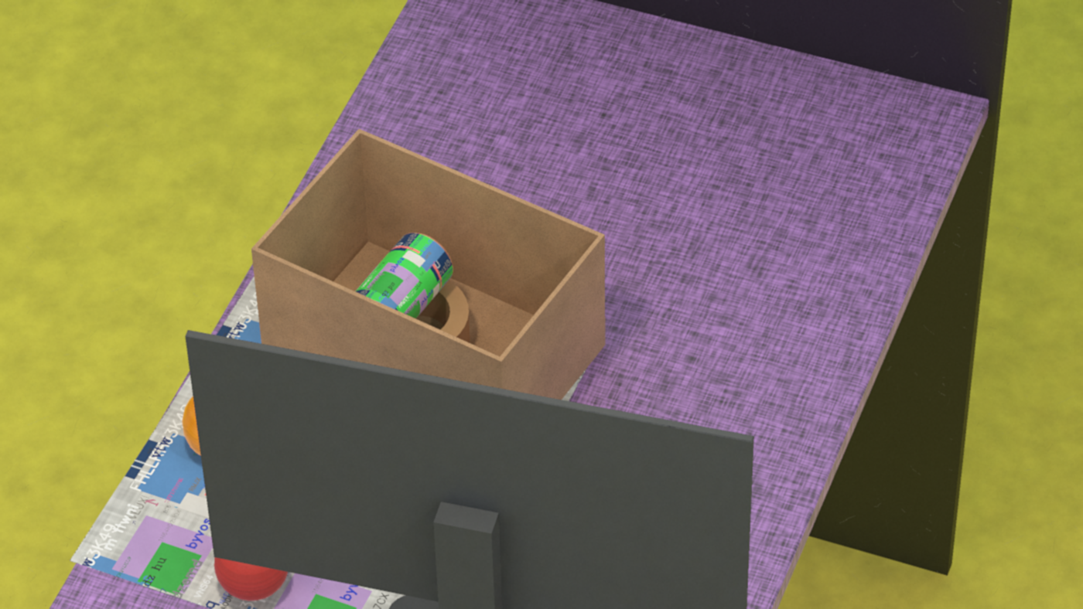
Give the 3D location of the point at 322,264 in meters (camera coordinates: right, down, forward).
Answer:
(-0.232, -0.042, 3.942)

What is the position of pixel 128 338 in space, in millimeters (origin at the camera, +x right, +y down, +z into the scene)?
(-565, 46, 5091)

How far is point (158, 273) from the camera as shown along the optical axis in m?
5.171

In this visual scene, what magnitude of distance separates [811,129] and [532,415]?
0.934m

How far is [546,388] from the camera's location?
3.819 meters

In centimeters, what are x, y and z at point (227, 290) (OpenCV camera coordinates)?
(-43.4, -1.9, 514.7)

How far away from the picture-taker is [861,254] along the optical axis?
400.2 centimetres

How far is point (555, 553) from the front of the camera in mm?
3437

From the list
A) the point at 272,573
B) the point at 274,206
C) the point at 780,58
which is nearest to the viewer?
the point at 272,573

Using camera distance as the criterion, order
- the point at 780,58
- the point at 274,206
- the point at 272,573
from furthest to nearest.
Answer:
the point at 274,206 → the point at 780,58 → the point at 272,573

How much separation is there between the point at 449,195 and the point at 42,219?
1.489 metres

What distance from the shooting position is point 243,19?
5510mm

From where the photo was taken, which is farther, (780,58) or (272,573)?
(780,58)

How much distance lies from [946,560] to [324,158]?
44.09 inches

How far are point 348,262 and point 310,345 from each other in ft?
0.578

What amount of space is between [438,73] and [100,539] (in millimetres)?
742

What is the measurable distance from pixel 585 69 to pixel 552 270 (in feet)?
1.311

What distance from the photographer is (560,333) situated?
3793 millimetres

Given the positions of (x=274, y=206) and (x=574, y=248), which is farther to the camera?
(x=274, y=206)

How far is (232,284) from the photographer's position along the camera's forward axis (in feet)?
16.913

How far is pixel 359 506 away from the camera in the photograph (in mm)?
3461

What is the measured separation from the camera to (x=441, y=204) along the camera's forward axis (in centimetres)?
390.4
